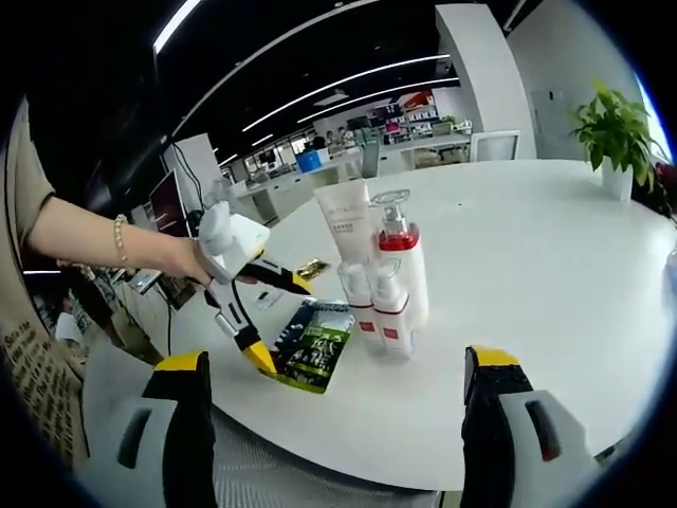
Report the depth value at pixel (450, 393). 16.4 cm, roughly.
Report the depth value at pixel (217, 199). 364.6 cm, roughly.
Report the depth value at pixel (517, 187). 49.0 cm, roughly.
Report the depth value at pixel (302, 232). 71.6 cm, roughly.
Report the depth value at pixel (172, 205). 58.0 cm, roughly.
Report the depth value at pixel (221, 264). 21.6 cm, roughly.
